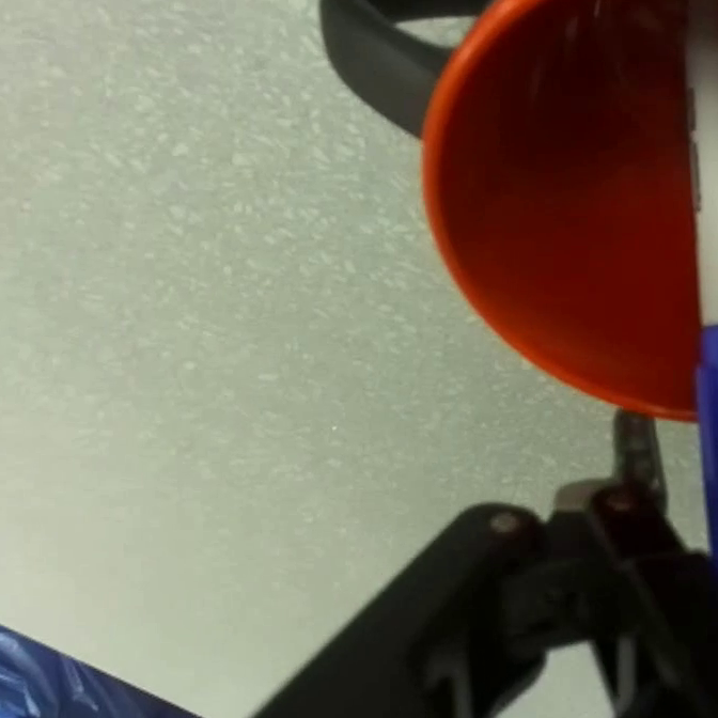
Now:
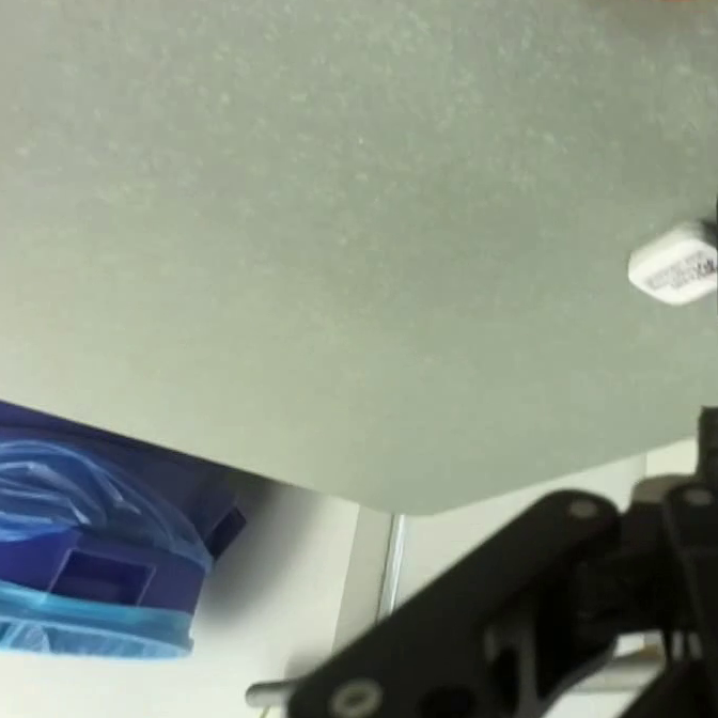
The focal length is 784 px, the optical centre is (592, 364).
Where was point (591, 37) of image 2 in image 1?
hidden
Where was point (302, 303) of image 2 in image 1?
[263, 568]
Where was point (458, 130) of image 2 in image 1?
[445, 436]
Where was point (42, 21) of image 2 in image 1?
[3, 271]
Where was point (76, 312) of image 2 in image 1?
[24, 535]
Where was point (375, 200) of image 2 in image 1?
[347, 486]
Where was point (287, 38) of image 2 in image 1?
[260, 322]
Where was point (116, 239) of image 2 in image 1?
[69, 477]
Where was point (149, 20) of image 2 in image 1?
[113, 285]
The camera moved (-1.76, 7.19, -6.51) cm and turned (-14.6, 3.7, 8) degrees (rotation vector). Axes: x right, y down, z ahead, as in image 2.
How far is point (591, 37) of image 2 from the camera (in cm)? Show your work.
Match in image 1: hidden, so can't triangulate
Estimated depth ≈ 33.3 cm
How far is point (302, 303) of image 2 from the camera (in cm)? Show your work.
Match in image 1: (263, 568)
Lens distortion: small
Without the rotation = (263, 568) rotated by (14.6, -3.7, -8) degrees = (234, 413)
Shift in y = 413 - 303 = 110 px
Pixels from centre = 413 - 364 = 49 px
Depth = (focal length × move down - pixels from centre × move ahead) / shift = (784 × 7.19 - 49 × (-6.51)) / 110 = (5636.96 - (-318.99)) / 110 = 5955.95 / 110 = 54.1 cm
